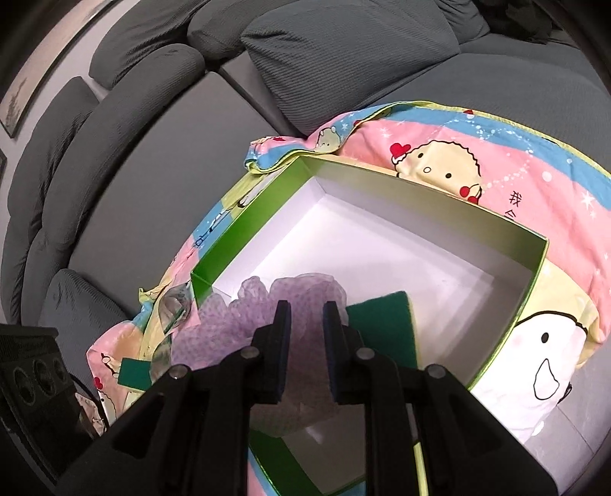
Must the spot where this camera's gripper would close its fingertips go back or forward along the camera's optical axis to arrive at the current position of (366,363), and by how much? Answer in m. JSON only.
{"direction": "back", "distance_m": 0.057}

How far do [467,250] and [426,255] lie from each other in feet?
0.140

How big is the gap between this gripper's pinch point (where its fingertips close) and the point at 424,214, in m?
0.117

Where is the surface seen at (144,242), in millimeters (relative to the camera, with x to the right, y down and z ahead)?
(-464, -19, 549)

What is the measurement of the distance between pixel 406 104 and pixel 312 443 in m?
0.483

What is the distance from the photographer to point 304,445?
0.147m

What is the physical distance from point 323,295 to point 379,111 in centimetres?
36.3

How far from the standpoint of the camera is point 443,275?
0.555ft

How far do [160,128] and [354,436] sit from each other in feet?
2.311

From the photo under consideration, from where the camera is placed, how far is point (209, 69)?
456mm

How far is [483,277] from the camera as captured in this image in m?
0.145

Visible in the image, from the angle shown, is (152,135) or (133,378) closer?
(133,378)

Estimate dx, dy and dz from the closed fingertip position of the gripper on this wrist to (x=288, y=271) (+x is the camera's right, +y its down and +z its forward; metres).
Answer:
(-0.024, -0.009, 0.146)

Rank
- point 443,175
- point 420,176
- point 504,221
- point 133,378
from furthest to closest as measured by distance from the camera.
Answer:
point 133,378 > point 420,176 > point 443,175 > point 504,221

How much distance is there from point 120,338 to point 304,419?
588 millimetres

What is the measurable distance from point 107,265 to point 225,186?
45.7 cm

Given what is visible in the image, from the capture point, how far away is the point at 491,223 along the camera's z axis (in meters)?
0.108

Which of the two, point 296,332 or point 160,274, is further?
point 160,274

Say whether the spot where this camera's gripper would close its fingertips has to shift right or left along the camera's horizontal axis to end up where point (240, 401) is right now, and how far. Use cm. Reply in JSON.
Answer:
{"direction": "left", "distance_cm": 2.0}

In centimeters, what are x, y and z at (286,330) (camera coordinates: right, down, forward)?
(-0.9, 3.6, 9.8)

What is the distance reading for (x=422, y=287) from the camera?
0.577 ft

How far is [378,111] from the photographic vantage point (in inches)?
13.65

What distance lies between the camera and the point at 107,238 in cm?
50.2

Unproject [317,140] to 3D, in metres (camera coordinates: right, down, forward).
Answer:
(0.022, -0.234, 0.468)

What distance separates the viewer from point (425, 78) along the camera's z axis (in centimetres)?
40.6

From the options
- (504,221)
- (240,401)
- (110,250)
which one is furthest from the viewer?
(110,250)

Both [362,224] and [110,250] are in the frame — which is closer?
[362,224]
